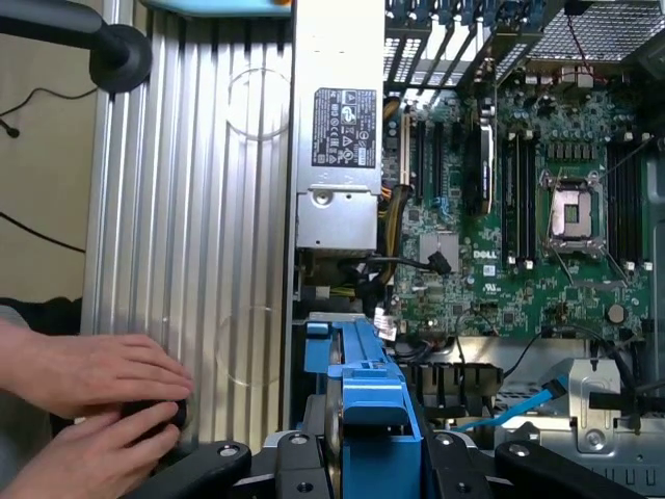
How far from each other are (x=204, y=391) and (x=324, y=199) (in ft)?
0.970

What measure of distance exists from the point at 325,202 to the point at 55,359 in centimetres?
28.9

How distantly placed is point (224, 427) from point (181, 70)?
1.431 ft

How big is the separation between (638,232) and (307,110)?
411mm

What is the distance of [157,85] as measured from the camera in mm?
501

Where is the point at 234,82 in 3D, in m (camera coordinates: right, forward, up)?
(-0.120, 0.501, 0.211)

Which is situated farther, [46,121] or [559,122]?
[46,121]

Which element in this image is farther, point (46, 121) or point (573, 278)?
point (46, 121)

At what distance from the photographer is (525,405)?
34.5cm

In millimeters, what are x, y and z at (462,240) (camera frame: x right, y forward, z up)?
(151, 471, 16)

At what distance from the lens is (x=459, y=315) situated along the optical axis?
0.463m

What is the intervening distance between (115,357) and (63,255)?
1.117m

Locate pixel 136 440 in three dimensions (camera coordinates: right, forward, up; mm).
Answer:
(-199, 413, -190)

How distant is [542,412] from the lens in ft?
1.281

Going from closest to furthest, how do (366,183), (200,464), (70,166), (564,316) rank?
(200,464) → (366,183) → (564,316) → (70,166)

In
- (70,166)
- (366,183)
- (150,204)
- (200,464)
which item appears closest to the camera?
(200,464)

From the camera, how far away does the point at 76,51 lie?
1.373 metres

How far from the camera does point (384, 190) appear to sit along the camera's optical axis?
0.439 metres

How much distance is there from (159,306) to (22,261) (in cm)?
113.2

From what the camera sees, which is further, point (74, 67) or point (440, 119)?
point (74, 67)

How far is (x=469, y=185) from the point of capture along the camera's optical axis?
0.438 m

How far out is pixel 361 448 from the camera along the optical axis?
105 millimetres

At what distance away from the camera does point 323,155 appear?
12.69 inches
